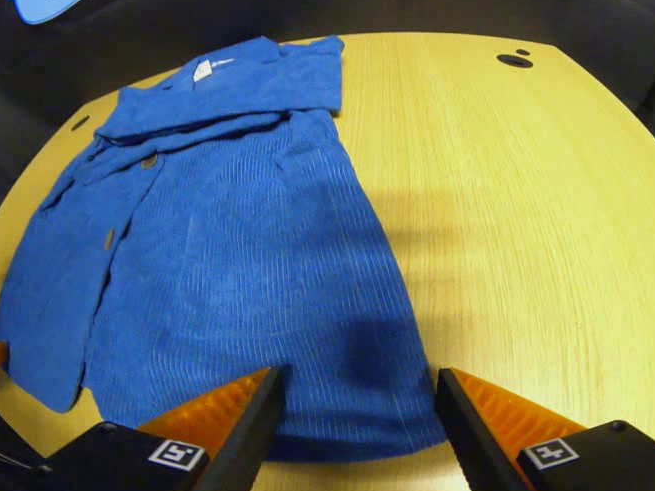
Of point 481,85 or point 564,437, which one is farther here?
point 481,85

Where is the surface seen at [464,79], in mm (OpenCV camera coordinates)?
(162, -231, 315)

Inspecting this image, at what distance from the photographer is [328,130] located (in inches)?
10.61

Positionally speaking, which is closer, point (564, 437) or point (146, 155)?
point (564, 437)

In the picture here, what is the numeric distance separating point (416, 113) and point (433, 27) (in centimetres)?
33.6

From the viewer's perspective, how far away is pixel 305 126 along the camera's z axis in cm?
27.7

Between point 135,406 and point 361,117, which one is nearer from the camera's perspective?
point 135,406

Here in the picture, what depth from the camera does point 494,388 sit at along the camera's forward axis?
0.11 metres

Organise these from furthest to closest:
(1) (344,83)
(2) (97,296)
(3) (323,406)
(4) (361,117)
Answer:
(1) (344,83)
(4) (361,117)
(2) (97,296)
(3) (323,406)

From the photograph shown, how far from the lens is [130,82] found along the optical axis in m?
0.55

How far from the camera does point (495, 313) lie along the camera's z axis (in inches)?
6.46

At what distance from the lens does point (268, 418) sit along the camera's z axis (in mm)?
116

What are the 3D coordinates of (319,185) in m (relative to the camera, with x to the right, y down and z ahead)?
(-0.006, -0.050, 0.233)

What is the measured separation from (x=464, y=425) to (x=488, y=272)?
0.12 m

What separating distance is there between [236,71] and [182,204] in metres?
0.31

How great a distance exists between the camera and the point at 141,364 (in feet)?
0.56

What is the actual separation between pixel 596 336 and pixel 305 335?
0.590ft

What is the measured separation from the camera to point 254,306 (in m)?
0.19

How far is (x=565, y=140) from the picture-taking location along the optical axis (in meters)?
0.23

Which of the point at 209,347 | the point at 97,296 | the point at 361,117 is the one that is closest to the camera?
the point at 209,347

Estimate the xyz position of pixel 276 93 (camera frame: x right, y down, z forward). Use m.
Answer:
(-0.060, -0.193, 0.320)

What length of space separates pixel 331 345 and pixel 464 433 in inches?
3.48

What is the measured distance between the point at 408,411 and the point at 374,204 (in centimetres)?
15.6
